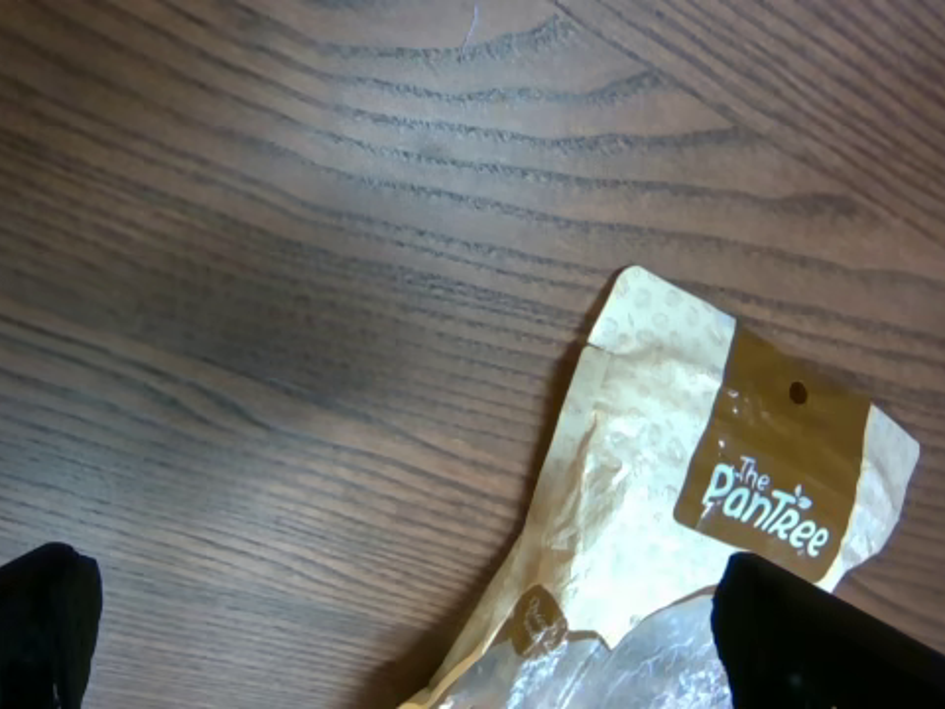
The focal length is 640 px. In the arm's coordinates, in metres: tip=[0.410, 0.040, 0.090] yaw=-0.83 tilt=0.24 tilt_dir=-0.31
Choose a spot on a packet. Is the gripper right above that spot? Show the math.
Packet: pixel (721, 455)
Where the gripper would land: (325, 361)
Offset right in the picture: about 0.118 m
Offset up in the picture: about -0.029 m
Picture right, in the arm's axes = (cos(yaw), sin(yaw)) = (cos(-0.83), sin(-0.83)) = (0.675, -0.738)
Picture up, in the arm's axes = (-sin(yaw), cos(yaw)) = (0.738, 0.675)
Move = offset right * picture right + offset up * picture up = 0.118 * (0.675, -0.738) + (-0.029) * (0.738, 0.675) = (0.058, -0.107) m
New position = tip + move = (0.410, 0.040) + (0.058, -0.107) = (0.468, -0.067) m
Distance to move = sqrt(0.058^2 + (-0.107)^2) = 0.122 m
Lined up (within 0.02 m)? 0.122 >= 0.02, so no
